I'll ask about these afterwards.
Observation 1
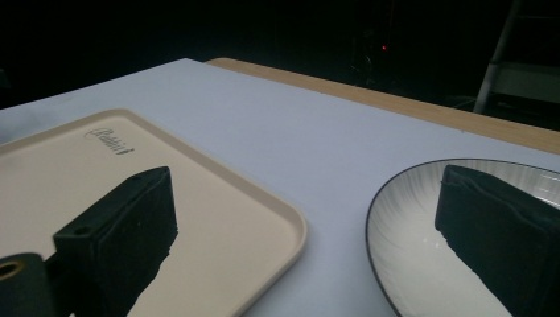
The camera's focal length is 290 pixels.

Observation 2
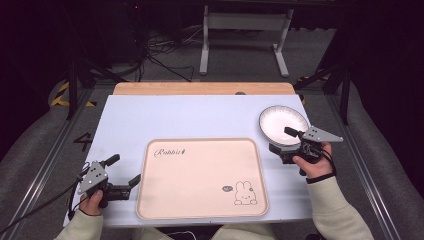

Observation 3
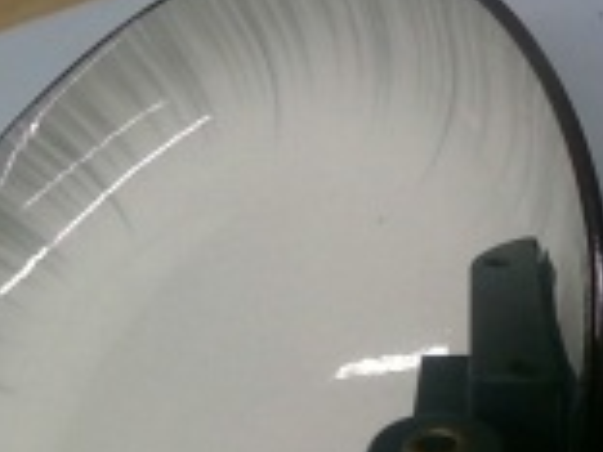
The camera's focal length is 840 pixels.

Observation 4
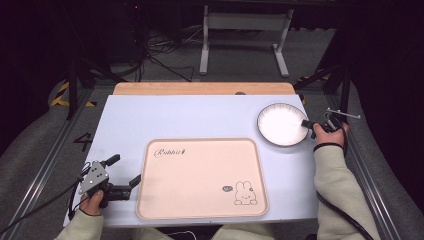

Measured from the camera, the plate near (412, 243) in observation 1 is 19.9 cm away.
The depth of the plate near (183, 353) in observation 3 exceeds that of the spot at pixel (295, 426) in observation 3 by 2.6 cm.
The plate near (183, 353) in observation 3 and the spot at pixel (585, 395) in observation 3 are 11.8 cm apart.
